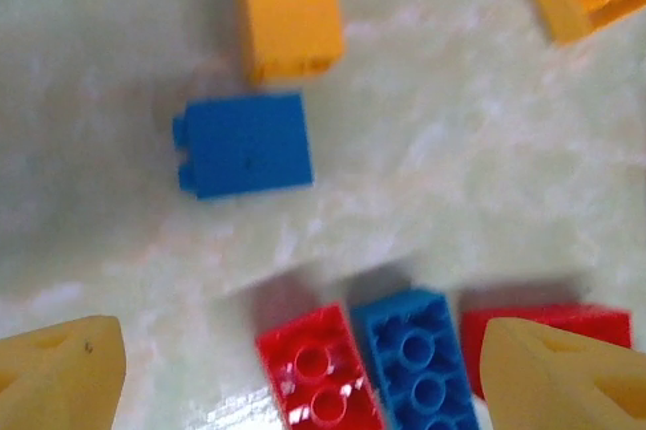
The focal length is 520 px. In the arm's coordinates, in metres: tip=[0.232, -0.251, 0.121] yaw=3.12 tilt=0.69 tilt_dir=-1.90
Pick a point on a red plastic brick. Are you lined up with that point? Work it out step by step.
Red plastic brick: pixel (319, 381)
Spot straight below the gripper: (234, 264)
Gap right in the picture ≈ 0.029 m
Gap up in the picture ≈ -0.038 m
Picture right, in the arm's axes = (cos(yaw), sin(yaw)) = (cos(3.12), sin(3.12)) = (-1.000, 0.022)
Picture up, in the arm's axes = (-sin(yaw), cos(yaw)) = (-0.022, -1.000)
Move = gap right × picture right + gap up × picture up = 0.029 × (-1.000, 0.022) + (-0.038) × (-0.022, -1.000) = (-0.028, 0.039) m
Goal = tip + move = (0.232, -0.251) + (-0.028, 0.039) = (0.204, -0.212) m
Distance to move = √((-0.028)² + 0.039²) = 0.048 m
Lined up (within 0.02 m)? 0.048 ≥ 0.02, so no
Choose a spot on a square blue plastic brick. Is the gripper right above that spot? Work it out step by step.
Square blue plastic brick: pixel (246, 145)
Spot straight below the gripper: (234, 264)
Gap right in the picture ≈ -0.001 m
Gap up in the picture ≈ 0.040 m
Picture right, in the arm's axes = (cos(yaw), sin(yaw)) = (cos(3.12), sin(3.12)) = (-1.000, 0.022)
Picture up, in the arm's axes = (-sin(yaw), cos(yaw)) = (-0.022, -1.000)
Move = gap right × picture right + gap up × picture up = -0.001 × (-1.000, 0.022) + 0.040 × (-0.022, -1.000) = (0.000, -0.040) m
Goal = tip + move = (0.232, -0.251) + (0.000, -0.040) = (0.232, -0.291) m
Distance to move = √(0.000² + (-0.040)²) = 0.040 m
Lined up (within 0.02 m)? 0.040 ≥ 0.02, so no
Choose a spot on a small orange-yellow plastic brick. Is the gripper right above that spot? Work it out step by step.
Small orange-yellow plastic brick: pixel (290, 9)
Spot straight below the gripper: (234, 264)
Gap right in the picture ≈ 0.012 m
Gap up in the picture ≈ 0.087 m
Picture right, in the arm's axes = (cos(yaw), sin(yaw)) = (cos(3.12), sin(3.12)) = (-1.000, 0.022)
Picture up, in the arm's axes = (-sin(yaw), cos(yaw)) = (-0.022, -1.000)
Move = gap right × picture right + gap up × picture up = 0.012 × (-1.000, 0.022) + 0.087 × (-0.022, -1.000) = (-0.014, -0.087) m
Goal = tip + move = (0.232, -0.251) + (-0.014, -0.087) = (0.218, -0.338) m
Distance to move = √((-0.014)² + (-0.087)²) = 0.088 m
Lined up (within 0.02 m)? 0.088 ≥ 0.02, so no
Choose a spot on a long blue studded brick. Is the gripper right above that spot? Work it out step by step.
Long blue studded brick: pixel (423, 373)
Spot straight below the gripper: (234, 264)
Gap right in the picture ≈ 0.067 m
Gap up in the picture ≈ -0.038 m
Picture right, in the arm's axes = (cos(yaw), sin(yaw)) = (cos(3.12), sin(3.12)) = (-1.000, 0.022)
Picture up, in the arm's axes = (-sin(yaw), cos(yaw)) = (-0.022, -1.000)
Move = gap right × picture right + gap up × picture up = 0.067 × (-1.000, 0.022) + (-0.038) × (-0.022, -1.000) = (-0.066, 0.039) m
Goal = tip + move = (0.232, -0.251) + (-0.066, 0.039) = (0.166, -0.212) m
Distance to move = √((-0.066)² + 0.039²) = 0.077 m
Lined up (within 0.02 m)? 0.077 ≥ 0.02, so no
